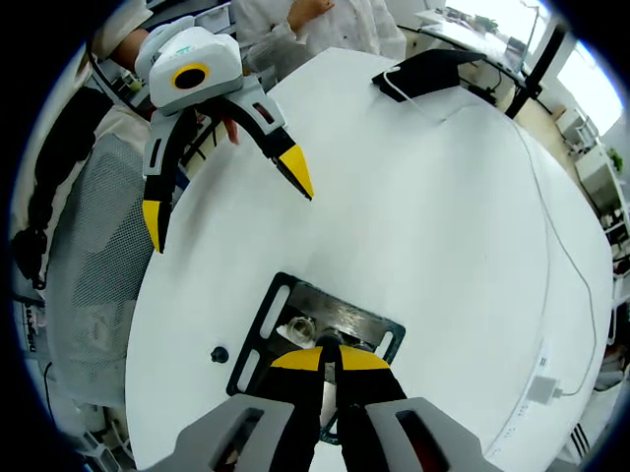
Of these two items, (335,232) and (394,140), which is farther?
(394,140)

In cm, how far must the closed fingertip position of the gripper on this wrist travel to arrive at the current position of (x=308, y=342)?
2.2

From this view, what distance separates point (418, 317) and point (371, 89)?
0.349 m

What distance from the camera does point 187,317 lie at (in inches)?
7.56

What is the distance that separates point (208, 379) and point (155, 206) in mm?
189

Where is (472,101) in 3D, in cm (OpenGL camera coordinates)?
(30.7, 31.2, -27.4)

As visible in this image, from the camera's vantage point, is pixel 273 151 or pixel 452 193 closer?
pixel 273 151

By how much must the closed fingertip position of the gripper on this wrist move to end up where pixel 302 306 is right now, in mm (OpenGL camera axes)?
(-21, 20, -24)

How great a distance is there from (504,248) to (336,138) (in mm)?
264

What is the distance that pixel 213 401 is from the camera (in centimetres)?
16.6

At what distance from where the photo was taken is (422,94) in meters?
0.271

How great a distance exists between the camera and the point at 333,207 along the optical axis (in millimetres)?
217

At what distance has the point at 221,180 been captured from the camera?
23.4 cm

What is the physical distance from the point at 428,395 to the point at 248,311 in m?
0.212

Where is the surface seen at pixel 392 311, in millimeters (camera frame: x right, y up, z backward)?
(64, -60, -189)

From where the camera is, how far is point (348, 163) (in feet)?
0.757

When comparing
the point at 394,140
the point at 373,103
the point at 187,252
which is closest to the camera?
the point at 187,252

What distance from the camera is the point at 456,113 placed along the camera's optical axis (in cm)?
25.9

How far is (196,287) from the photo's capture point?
0.658 ft

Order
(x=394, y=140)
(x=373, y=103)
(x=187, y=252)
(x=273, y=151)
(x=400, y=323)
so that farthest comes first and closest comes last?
(x=373, y=103) > (x=394, y=140) > (x=187, y=252) > (x=400, y=323) > (x=273, y=151)

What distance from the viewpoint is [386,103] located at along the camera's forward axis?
261 millimetres

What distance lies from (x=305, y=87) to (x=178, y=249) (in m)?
0.324

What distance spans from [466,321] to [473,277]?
0.050 m

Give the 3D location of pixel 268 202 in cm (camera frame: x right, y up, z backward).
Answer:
(-6.4, 5.3, -22.2)

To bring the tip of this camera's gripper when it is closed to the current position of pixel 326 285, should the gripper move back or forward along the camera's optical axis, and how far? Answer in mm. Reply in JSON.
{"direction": "forward", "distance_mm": 72}

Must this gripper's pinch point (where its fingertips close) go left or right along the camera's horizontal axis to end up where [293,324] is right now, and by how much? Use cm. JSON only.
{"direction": "left", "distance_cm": 2.7}

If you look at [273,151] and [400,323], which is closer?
[273,151]
